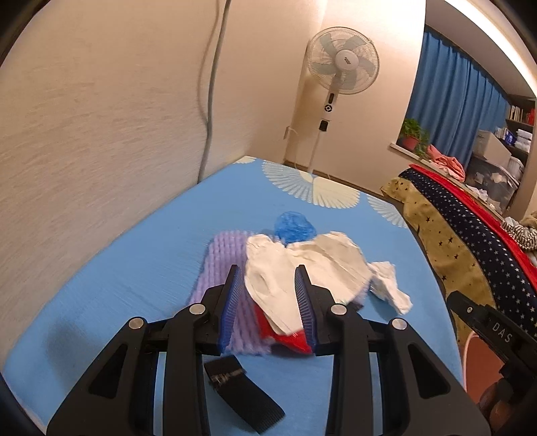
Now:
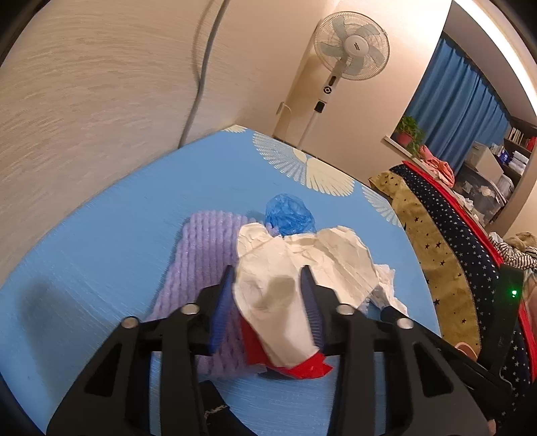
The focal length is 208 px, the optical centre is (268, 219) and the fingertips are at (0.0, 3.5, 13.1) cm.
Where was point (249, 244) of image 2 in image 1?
[255, 249]
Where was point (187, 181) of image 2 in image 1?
[208, 210]
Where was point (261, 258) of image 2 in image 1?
[268, 259]
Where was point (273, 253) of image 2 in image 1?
[276, 255]
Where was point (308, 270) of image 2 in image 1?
[303, 269]
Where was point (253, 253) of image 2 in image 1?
[262, 256]
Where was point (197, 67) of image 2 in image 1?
[204, 113]
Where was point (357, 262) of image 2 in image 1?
[350, 259]
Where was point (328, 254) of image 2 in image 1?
[325, 255]
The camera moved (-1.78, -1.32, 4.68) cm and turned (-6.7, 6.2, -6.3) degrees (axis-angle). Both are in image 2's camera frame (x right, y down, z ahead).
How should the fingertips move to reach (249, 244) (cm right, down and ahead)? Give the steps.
Same point in image 1: (255, 249)
Lens distortion: small
Without the rotation = (255, 249) rotated by (6.7, -6.2, 6.3) degrees = (231, 222)
Shift in y = 222 − 244 = -22 px
Pixels from centre = 222 − 219 = 3 px
Depth = (focal length × move down − pixels from centre × move ahead) / shift = (208 × (-1.32) − 3 × 4.68) / (-22) = (-274.56 − 14.04) / (-22) = -288.6 / (-22) = 13.1 cm
Right of the camera = (x − centre x) × depth / focal length = (249 − 268) × 13.1 / 208 = -1.2 cm
Down from the camera = (y − centre y) × depth / focal length = (244 − 219) × 13.1 / 208 = 1.6 cm
From the fingertips = (right, down, depth) − fingertips = (-1.2, 1.6, 13.1) − (0.0, 3.5, 13.1) = (-1.2, -1.9, 0.0) cm
Between the fingers? maybe
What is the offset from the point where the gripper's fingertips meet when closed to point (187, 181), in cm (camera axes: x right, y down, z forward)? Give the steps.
Same point in image 1: (208, 210)
Lens distortion: small
Without the rotation = (208, 210) rotated by (6.7, -6.2, 6.3) degrees = (185, 176)
Shift in y = 176 − 181 = -5 px, too small to triangulate
Depth ≈ 23.1 cm
Right of the camera ≈ -9.7 cm
Down from the camera ≈ -4.5 cm
From the fingertips = (right, down, depth) − fingertips = (-9.7, -4.5, 23.1) − (0.0, 3.5, 13.1) = (-9.7, -8.0, 10.0) cm
Between the fingers? no
